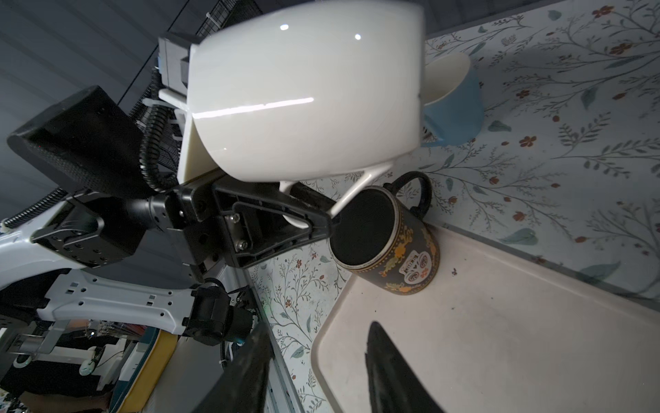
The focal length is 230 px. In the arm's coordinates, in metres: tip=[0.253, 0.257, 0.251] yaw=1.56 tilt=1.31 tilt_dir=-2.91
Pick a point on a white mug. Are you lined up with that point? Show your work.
White mug: pixel (306, 81)
Where the gripper would land, going straight down: (477, 388)
Gap right in the image ≈ 0.042 m, after correcting for the viewing angle (in raw pixels, the point is left of the landing spot)
Gap up in the image ≈ 0.067 m
Image right, in the arm's axes = (cos(yaw), sin(yaw)) = (cos(1.56), sin(1.56)) = (0.011, 1.000)
Image up, in the arm's axes = (-sin(yaw), cos(yaw)) = (-1.000, 0.011)
Move = gap right × image right + gap up × image up = 0.042 × (0.011, 1.000) + 0.067 × (-1.000, 0.011) = (-0.067, 0.043) m
Goal = tip + move = (0.253, 0.257) + (-0.067, 0.043) = (0.186, 0.300) m
Length of the move = √((-0.067)² + 0.043²) = 0.080 m
Lined up (within 0.02 m)? 0.080 ≥ 0.02, so no
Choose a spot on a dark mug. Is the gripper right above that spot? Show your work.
Dark mug: pixel (383, 245)
Where the gripper would land, going straight down: (477, 388)
Gap right in the image ≈ -0.015 m
Gap up in the image ≈ 0.106 m
Image right, in the arm's axes = (cos(yaw), sin(yaw)) = (cos(1.56), sin(1.56)) = (0.011, 1.000)
Image up, in the arm's axes = (-sin(yaw), cos(yaw)) = (-1.000, 0.011)
Move = gap right × image right + gap up × image up = -0.015 × (0.011, 1.000) + 0.106 × (-1.000, 0.011) = (-0.106, -0.014) m
Goal = tip + move = (0.253, 0.257) + (-0.106, -0.014) = (0.147, 0.243) m
Length of the move = √((-0.106)² + (-0.014)²) = 0.107 m
Lined up (within 0.02 m)? 0.107 ≥ 0.02, so no
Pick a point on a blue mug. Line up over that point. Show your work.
Blue mug: pixel (452, 110)
Where the gripper would land, going straight down: (477, 388)
Gap right in the image ≈ 0.108 m, after correcting for the viewing angle (in raw pixels, the point is left of the landing spot)
Gap up in the image ≈ 0.261 m
Image right, in the arm's axes = (cos(yaw), sin(yaw)) = (cos(1.56), sin(1.56)) = (0.011, 1.000)
Image up, in the arm's axes = (-sin(yaw), cos(yaw)) = (-1.000, 0.011)
Move = gap right × image right + gap up × image up = 0.108 × (0.011, 1.000) + 0.261 × (-1.000, 0.011) = (-0.260, 0.111) m
Goal = tip + move = (0.253, 0.257) + (-0.260, 0.111) = (-0.007, 0.368) m
Length of the move = √((-0.260)² + 0.111²) = 0.283 m
Already lined up (within 0.02 m)? 0.283 ≥ 0.02, so no
